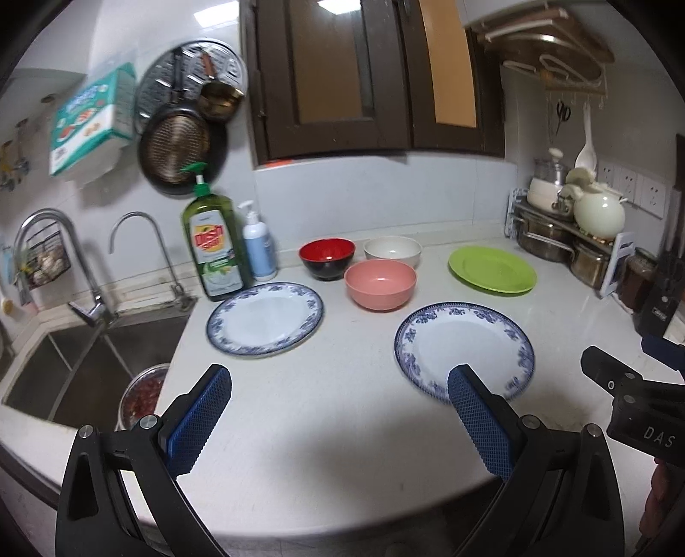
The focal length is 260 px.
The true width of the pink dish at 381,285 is 0.12 metres.
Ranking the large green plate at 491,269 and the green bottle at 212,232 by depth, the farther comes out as the large green plate.
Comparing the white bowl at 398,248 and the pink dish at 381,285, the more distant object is the white bowl.
